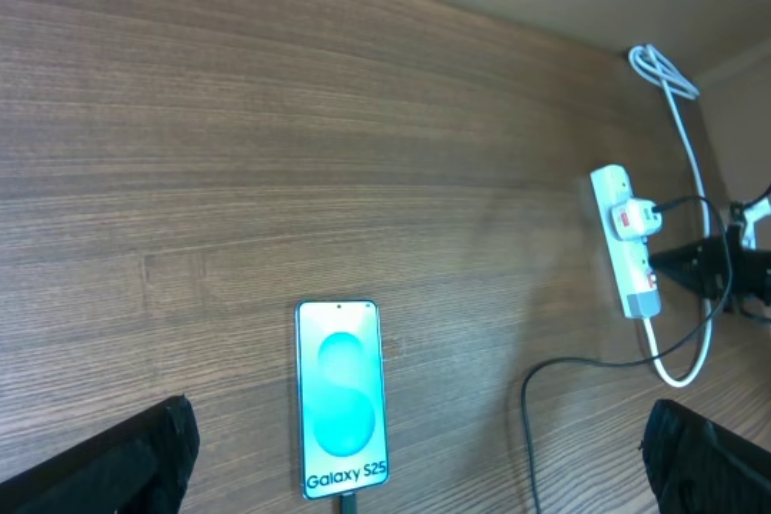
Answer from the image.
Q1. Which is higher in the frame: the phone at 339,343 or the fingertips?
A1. The phone at 339,343 is higher in the frame.

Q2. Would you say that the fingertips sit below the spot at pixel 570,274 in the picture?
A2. Yes.

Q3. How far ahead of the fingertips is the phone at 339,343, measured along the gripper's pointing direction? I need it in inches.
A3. Along where the gripper points, the separation between its tips and the phone at 339,343 is 9.1 inches.

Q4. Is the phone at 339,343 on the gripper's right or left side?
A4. Aligning the TCP with the phone at 339,343 requires a shift to the left.

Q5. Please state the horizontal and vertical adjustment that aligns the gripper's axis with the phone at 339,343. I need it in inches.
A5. To center the phone at 339,343 on the tool axis, the gripper moves 2.8 inches left and 5.9 inches down.

